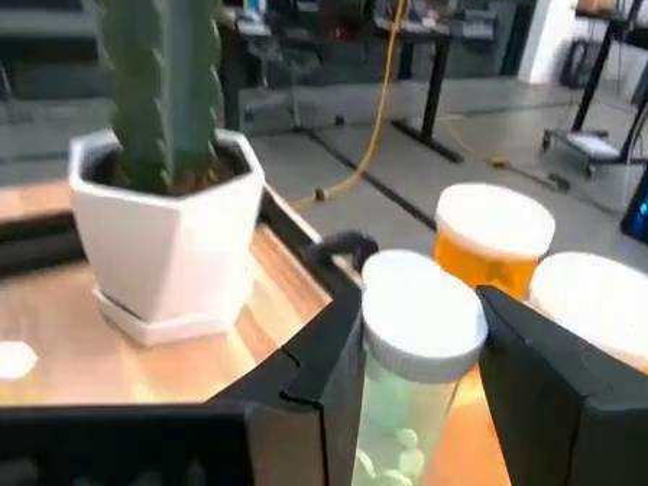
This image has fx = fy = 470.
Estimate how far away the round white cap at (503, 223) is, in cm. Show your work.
Actual size ≈ 4.4 cm
Edges: (438, 202), (551, 239)
Apparent size = √((551 - 438)² + (239 - 202)²) = 119 px
Depth = focal length × actual size / apparent size = 470 × 4.4 / 119 = 17.4 cm
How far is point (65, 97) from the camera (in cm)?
301.1
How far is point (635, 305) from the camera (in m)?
0.141
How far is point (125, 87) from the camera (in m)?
0.297
